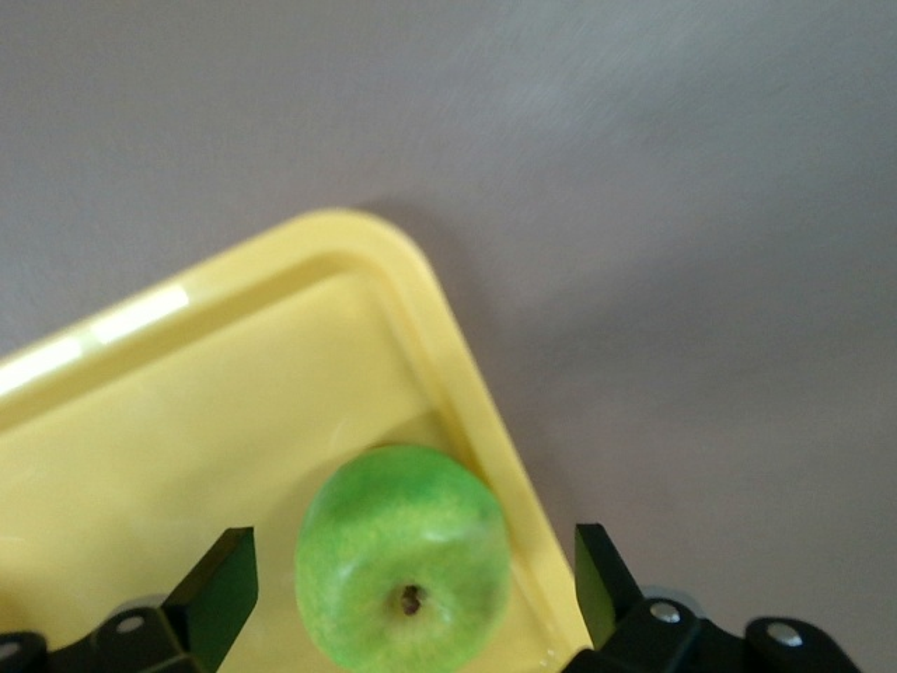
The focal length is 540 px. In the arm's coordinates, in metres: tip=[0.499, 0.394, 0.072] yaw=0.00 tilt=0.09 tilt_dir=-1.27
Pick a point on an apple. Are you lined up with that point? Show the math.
Apple: at (402, 555)
Spot straight below the gripper: (416, 524)
Offset right in the image ≈ -0.005 m
Offset up in the image ≈ -0.008 m
Image right, in the arm's axes = (cos(yaw), sin(yaw)) = (cos(0.00), sin(0.00)) = (1.000, 0.000)
Image up, in the arm's axes = (-sin(yaw), cos(yaw)) = (0.000, 1.000)
Move = offset right × image right + offset up × image up = -0.005 × (1.000, 0.000) + (-0.008) × (0.000, 1.000) = (-0.005, -0.008) m
Goal = tip + move = (0.499, 0.394) + (-0.005, -0.008) = (0.494, 0.386) m
Distance to move = √((-0.005)² + (-0.008)²) = 0.009 m
Lined up (within 0.02 m)? 0.009 < 0.02, so yes
